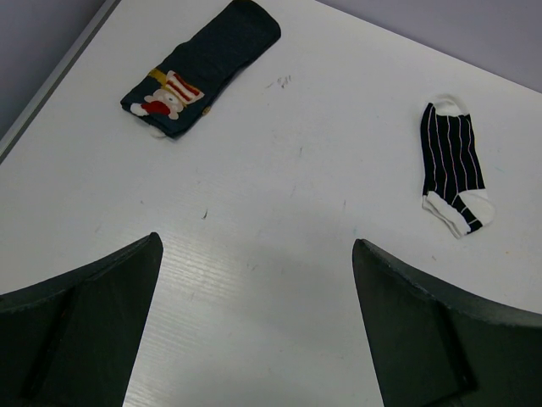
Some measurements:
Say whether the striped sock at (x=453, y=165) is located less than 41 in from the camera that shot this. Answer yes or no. Yes
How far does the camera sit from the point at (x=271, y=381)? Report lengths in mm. Around 325 mm.
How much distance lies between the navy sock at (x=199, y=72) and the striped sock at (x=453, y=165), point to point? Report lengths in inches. Straight line: 14.0 in.
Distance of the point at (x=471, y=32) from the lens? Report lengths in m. 0.488 m or so.
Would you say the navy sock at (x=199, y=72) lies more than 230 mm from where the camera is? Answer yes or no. Yes
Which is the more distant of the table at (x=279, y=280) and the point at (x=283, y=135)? The point at (x=283, y=135) is further.
